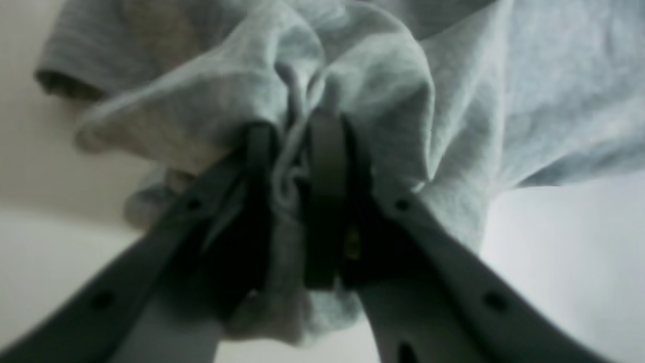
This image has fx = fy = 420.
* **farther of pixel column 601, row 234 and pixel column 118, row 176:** pixel column 601, row 234
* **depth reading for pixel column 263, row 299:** 107 millimeters
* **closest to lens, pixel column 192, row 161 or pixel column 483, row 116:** pixel column 192, row 161
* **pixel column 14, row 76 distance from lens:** 198 millimeters
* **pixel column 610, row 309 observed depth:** 245 millimeters
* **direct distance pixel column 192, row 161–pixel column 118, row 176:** 100 millimeters
